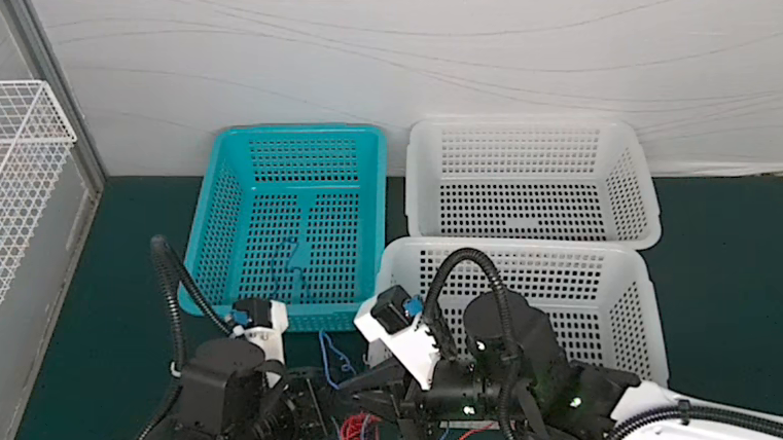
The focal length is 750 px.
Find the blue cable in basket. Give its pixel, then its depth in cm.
(313, 258), 113.4 cm
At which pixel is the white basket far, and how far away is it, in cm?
(575, 181), 123.3 cm
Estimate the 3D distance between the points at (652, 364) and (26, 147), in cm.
72.8
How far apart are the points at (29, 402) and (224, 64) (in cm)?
53.5
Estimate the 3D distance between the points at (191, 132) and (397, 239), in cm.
41.2
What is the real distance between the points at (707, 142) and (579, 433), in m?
0.727
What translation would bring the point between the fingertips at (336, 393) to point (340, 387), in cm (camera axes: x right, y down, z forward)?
0.4, -0.8, -1.0
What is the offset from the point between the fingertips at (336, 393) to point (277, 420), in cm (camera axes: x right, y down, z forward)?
-4.9, 1.6, -4.9
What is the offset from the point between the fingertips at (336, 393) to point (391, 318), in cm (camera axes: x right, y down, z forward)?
5.8, -8.2, -8.5
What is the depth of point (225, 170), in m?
1.148
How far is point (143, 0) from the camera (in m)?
1.048
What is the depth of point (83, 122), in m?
1.183
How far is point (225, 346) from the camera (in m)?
0.641
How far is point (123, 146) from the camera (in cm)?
120.7
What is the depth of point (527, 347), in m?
0.595
